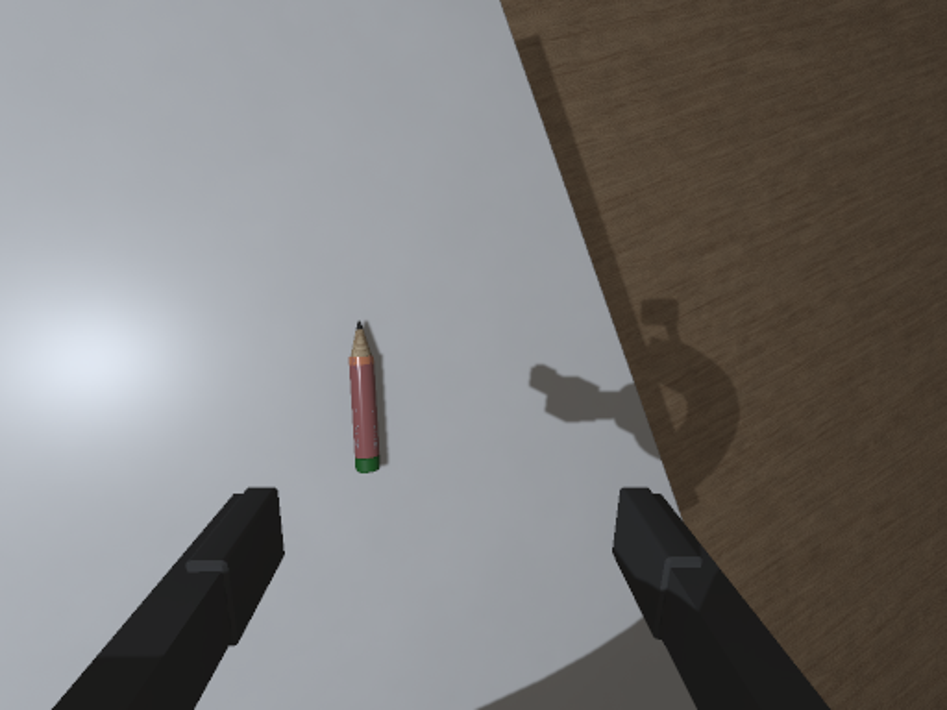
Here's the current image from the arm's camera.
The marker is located 22 cm from the end effector's fingertips.
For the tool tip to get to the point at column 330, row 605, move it 9 cm left, 19 cm down and 18 cm forward.
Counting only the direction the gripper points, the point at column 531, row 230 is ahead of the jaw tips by 27 cm.
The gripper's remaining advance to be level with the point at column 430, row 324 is 24 cm.
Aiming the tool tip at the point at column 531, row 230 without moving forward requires 6 cm right and 6 cm up.
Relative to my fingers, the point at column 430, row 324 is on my left.
